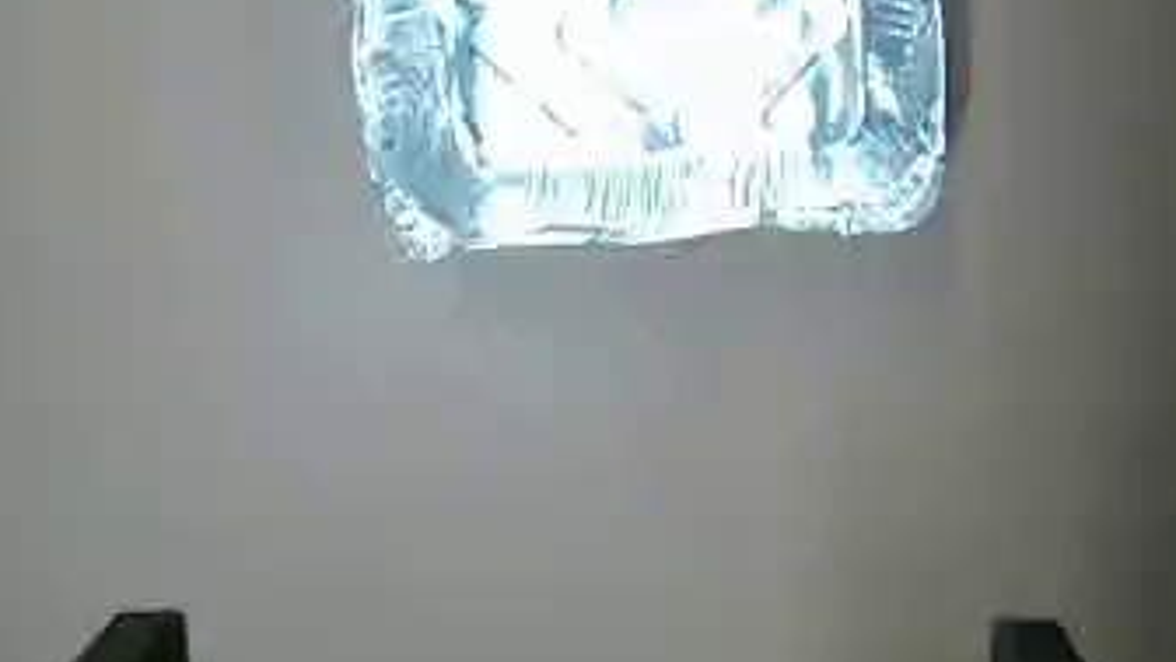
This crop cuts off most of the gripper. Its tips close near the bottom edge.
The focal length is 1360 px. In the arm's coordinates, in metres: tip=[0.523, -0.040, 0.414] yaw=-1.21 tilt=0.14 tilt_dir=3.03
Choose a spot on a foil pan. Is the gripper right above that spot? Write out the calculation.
Foil pan: at (677, 47)
Going straight down, the gripper lands at: (729, 76)
Offset right in the picture ≈ -0.021 m
Offset up in the picture ≈ 0.012 m
Picture right, in the arm's axes = (cos(yaw), sin(yaw)) = (cos(-1.21), sin(-1.21)) = (0.353, -0.936)
Picture up, in the arm's axes = (-sin(yaw), cos(yaw)) = (0.936, 0.353)
Move = offset right × picture right + offset up × picture up = -0.021 × (0.353, -0.936) + 0.012 × (0.936, 0.353) = (0.004, 0.024) m
New position = tip + move = (0.523, -0.040) + (0.004, 0.024) = (0.527, -0.016) m
Length of the move = √(0.004² + 0.024²) = 0.024 m
Lined up (within 0.02 m)? 0.024 ≥ 0.02, so no
